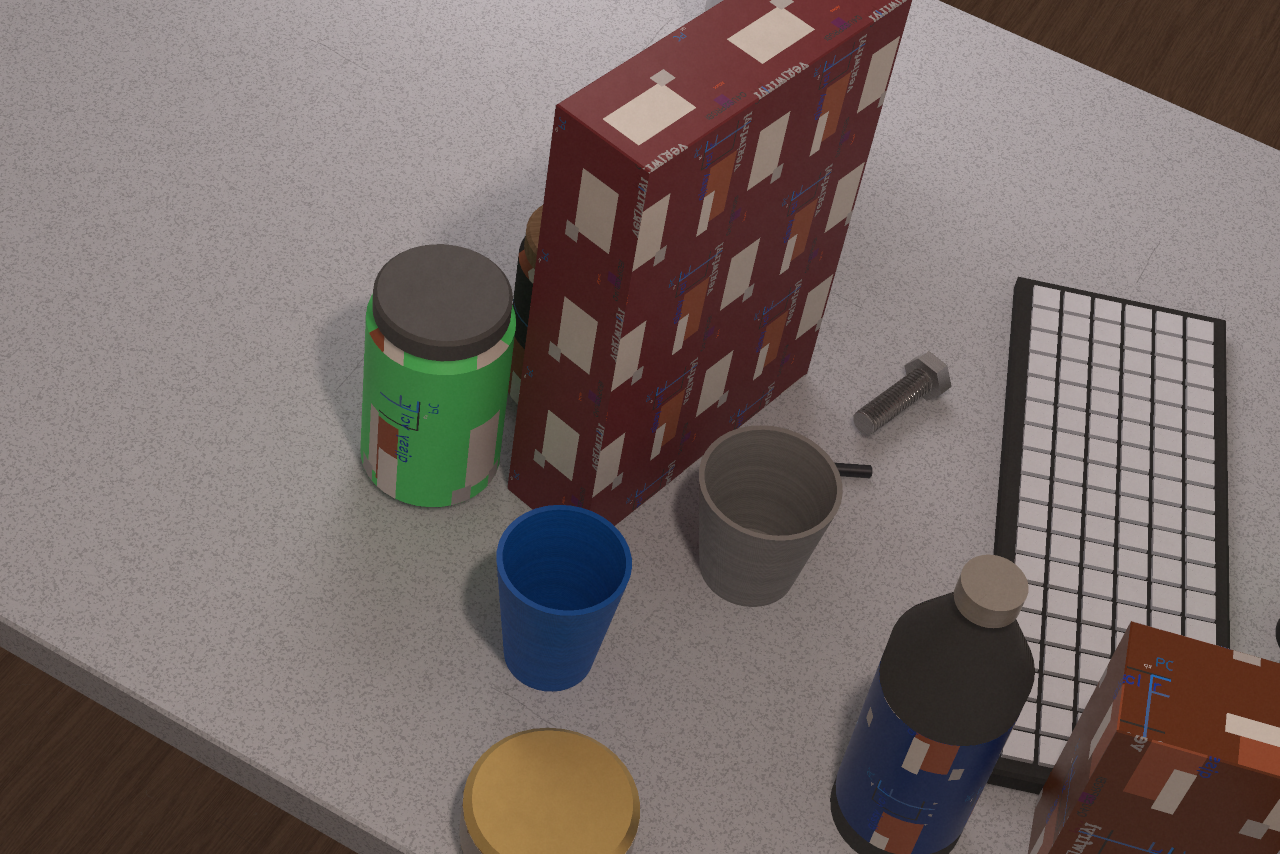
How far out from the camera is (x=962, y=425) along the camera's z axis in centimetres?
125.5

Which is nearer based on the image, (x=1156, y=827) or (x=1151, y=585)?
(x=1156, y=827)

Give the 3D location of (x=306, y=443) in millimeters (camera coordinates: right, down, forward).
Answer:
(-184, 9, 1186)

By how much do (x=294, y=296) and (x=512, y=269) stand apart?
0.131 m

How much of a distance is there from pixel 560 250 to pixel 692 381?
0.140m

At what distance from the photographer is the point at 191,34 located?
1.386 m

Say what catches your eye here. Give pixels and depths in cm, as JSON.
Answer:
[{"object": "box", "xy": [692, 241], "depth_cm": 102.5}, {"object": "keyboard", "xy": [1107, 494], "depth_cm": 121.2}]

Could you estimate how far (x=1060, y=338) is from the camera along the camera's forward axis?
1290mm

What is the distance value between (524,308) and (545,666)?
20.1cm

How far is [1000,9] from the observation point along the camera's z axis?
301.7 centimetres

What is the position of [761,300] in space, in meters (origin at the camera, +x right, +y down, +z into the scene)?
(0.064, -0.067, 1.139)

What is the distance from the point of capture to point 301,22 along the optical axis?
1407 millimetres

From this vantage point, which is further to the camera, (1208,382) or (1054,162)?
(1054,162)

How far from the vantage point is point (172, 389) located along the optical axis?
1198 mm

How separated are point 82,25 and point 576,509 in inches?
21.10

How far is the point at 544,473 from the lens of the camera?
1.146 metres

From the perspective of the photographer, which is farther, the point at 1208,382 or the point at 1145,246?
the point at 1145,246

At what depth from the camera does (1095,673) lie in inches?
44.59
